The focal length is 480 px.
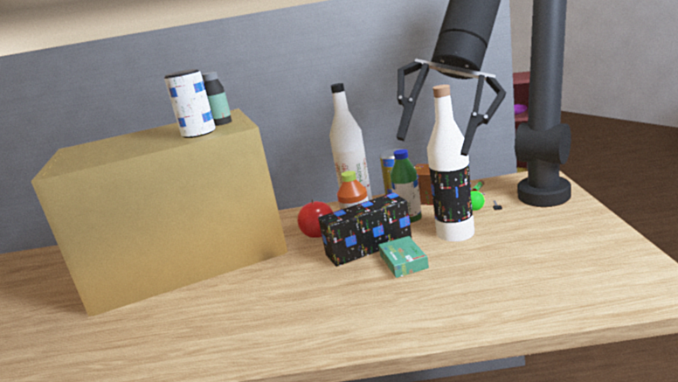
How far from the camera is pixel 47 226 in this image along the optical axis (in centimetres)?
166.1

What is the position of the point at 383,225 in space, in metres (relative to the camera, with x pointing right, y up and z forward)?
(0.090, -0.069, 0.951)

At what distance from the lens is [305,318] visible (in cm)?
80.1

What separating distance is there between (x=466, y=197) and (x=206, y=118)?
525 millimetres

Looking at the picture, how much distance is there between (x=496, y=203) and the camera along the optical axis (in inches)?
41.93

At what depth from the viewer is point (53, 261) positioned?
1201 mm

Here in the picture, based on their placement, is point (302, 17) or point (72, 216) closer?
point (72, 216)

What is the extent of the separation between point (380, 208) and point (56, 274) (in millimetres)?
769

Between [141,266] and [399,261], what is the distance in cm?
48.9

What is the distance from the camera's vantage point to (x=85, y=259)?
2.934 ft

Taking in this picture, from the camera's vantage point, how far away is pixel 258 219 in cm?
98.3

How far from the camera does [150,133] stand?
1055 millimetres

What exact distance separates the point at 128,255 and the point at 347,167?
496 mm

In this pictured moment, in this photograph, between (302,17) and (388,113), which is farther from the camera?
(388,113)

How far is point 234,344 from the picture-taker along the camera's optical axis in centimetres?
77.1

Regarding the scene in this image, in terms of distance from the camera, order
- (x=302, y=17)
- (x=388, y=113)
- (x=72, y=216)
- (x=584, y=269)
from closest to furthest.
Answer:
1. (x=584, y=269)
2. (x=72, y=216)
3. (x=302, y=17)
4. (x=388, y=113)

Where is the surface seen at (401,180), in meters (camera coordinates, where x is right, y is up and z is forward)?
(0.134, 0.022, 1.021)

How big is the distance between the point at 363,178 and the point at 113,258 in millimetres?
553

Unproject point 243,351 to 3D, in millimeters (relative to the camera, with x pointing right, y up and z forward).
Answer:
(-146, -247, 751)

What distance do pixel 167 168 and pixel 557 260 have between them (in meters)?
0.717

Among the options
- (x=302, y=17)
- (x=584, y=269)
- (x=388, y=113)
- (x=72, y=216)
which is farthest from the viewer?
(x=388, y=113)

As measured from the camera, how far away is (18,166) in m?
1.582
